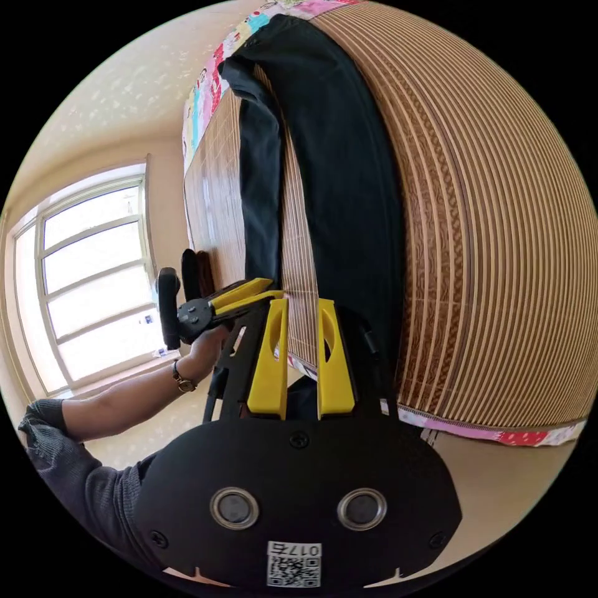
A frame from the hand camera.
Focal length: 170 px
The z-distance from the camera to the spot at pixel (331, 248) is 18 centimeters.
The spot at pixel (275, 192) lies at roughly 23 centimeters from the camera.
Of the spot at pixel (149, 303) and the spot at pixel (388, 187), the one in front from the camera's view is the spot at pixel (388, 187).
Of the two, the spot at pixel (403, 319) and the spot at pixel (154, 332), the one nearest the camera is the spot at pixel (403, 319).
